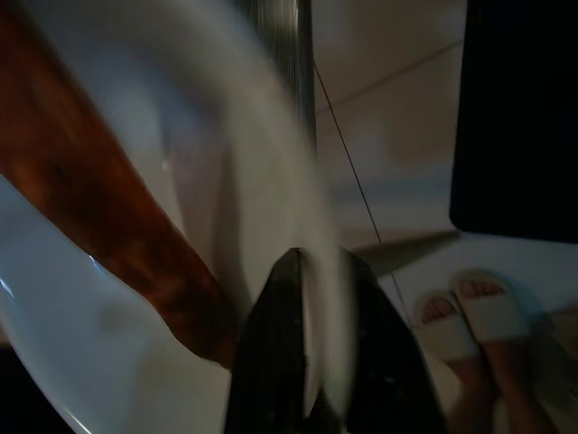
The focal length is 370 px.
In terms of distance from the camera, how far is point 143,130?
118mm

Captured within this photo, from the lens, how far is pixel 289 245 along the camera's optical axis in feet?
0.33

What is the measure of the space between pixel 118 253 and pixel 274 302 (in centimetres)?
4.6

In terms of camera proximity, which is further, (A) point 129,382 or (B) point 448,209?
(B) point 448,209

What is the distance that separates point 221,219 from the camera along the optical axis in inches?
4.68

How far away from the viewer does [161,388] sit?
0.14 m

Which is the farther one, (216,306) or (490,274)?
(490,274)

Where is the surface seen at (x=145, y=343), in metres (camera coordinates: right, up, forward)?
(-0.061, -0.053, 0.152)

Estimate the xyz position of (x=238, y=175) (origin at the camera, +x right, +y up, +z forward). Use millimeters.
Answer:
(-16, 12, 107)

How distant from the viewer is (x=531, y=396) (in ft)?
2.47

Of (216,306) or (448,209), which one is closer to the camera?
(216,306)

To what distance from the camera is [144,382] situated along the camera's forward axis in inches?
5.72

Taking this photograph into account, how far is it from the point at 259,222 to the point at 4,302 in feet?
0.38

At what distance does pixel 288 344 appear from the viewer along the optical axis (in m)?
0.07

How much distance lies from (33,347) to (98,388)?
3.0 centimetres

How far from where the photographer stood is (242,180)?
107 millimetres

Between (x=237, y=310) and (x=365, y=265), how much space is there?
0.06 meters

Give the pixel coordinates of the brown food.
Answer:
(99,217)
